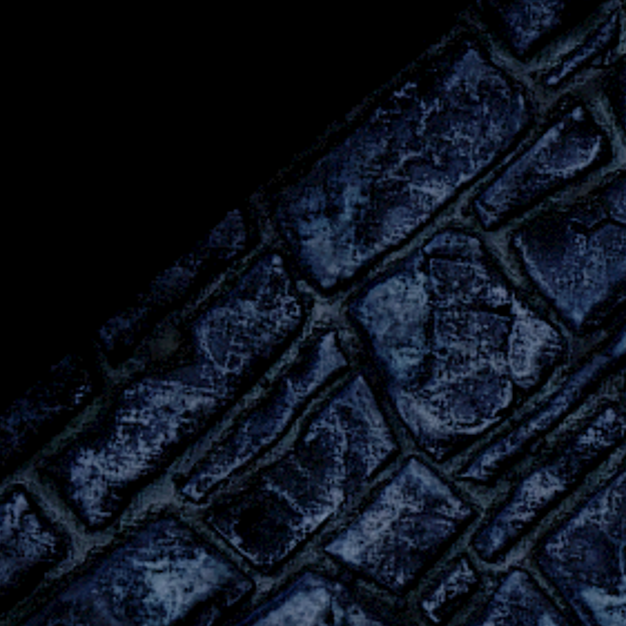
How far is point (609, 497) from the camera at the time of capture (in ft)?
9.51

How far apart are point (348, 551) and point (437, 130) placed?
1.83 meters

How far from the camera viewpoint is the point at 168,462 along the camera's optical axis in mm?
3085

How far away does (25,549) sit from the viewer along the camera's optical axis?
3.12m

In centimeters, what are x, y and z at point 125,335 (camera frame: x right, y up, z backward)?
(-76, -9, -313)

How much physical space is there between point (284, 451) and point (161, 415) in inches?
20.8

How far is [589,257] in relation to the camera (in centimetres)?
296

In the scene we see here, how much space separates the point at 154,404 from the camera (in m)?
3.10

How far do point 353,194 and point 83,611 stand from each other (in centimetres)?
203

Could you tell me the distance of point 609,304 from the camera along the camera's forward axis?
9.64ft

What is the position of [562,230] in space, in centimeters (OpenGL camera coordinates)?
(109, 36, -297)

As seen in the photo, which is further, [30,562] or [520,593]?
[30,562]

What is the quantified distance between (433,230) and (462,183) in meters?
0.24

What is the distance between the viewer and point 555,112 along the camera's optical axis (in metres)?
3.01

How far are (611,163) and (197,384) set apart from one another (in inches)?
79.7

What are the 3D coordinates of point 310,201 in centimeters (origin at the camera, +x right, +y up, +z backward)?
(0, 48, -309)

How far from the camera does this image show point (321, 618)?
2.99 meters

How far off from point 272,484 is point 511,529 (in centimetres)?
102

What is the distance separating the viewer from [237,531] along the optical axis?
9.98ft
